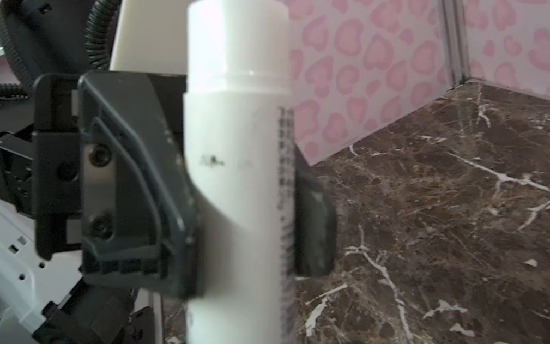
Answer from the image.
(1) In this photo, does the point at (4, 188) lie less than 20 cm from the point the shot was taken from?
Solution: no
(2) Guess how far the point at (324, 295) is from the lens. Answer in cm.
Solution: ~47.0 cm
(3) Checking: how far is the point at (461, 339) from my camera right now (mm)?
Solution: ~377 mm
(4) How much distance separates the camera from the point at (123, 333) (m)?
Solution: ~0.432 m
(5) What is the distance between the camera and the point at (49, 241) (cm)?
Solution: ~13.6 cm
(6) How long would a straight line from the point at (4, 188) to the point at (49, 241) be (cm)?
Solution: ~15.0 cm
